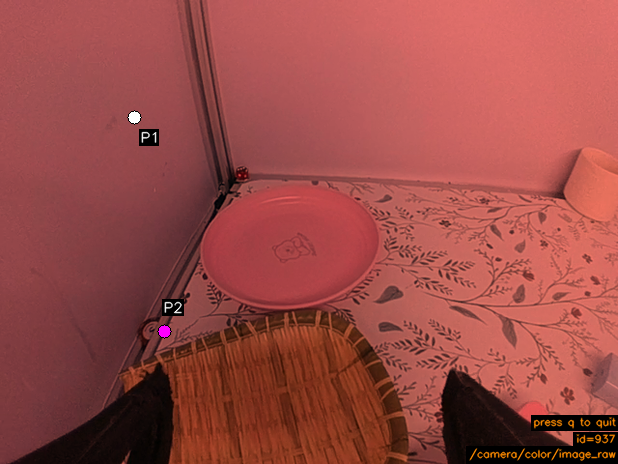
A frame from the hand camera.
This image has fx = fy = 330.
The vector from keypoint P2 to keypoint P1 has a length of 9.2 inches.
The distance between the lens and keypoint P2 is 12.1 inches.
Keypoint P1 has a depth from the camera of 12.6 inches.
